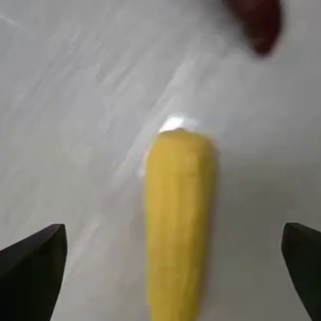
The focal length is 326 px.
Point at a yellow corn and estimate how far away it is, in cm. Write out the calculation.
Position in the image: (178, 233)
Edges: (145, 231), (210, 231)
Apparent size = 210 - 145 = 65 px
True size: about 3.6 cm
Distance from the camera = focal length * true size / apparent size = 326 * 3.6 / 65 = 18.1 cm
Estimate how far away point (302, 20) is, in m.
0.188
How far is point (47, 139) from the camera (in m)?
0.224
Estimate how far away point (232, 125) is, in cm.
19.9
